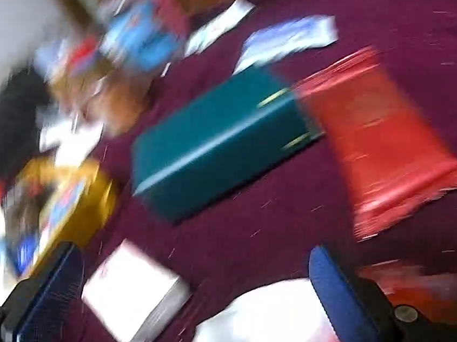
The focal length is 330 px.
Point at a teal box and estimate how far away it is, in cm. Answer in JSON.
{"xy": [247, 125], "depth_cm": 24.0}
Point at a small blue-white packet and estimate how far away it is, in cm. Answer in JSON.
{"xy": [275, 42], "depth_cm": 40.5}
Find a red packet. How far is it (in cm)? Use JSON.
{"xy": [395, 163], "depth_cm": 17.7}
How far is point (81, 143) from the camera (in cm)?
54.6
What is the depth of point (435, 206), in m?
0.16
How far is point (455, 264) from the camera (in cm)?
12.9
